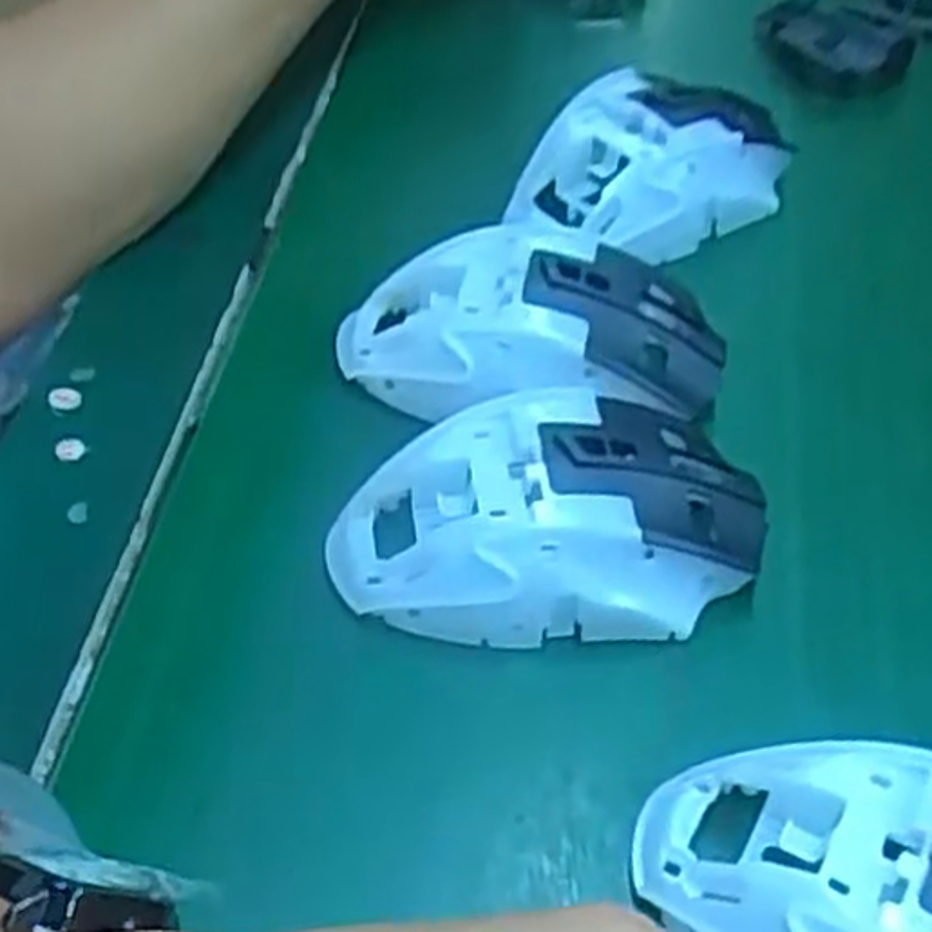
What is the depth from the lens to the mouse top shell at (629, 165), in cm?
44.1
